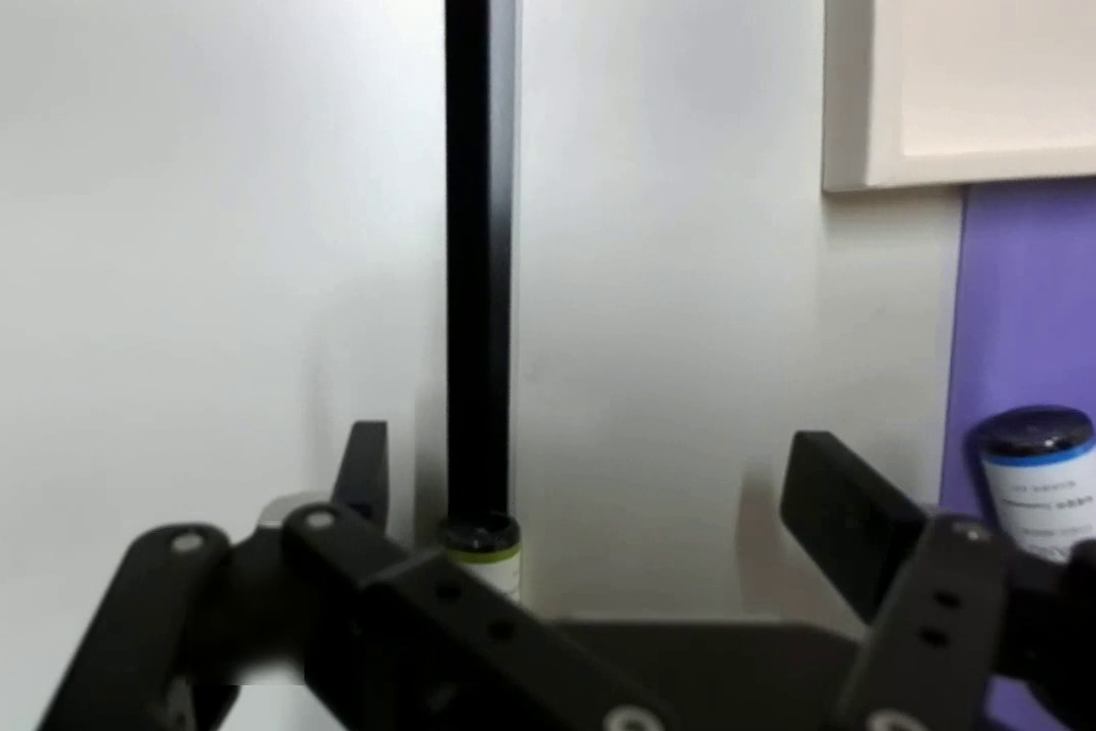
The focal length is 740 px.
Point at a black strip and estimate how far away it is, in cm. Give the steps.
Location: (485, 438)
Endpoints: (447, 259), (510, 259)
Span in pixels = 510 − 447 = 63 px
Actual span ≈ 1.8 cm
Distance from the camera = focal length × actual span / span in pixels = 740 × 1.8 / 63 = 21.1 cm
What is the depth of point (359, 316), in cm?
21.7
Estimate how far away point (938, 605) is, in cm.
9.0
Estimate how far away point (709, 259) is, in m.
0.202
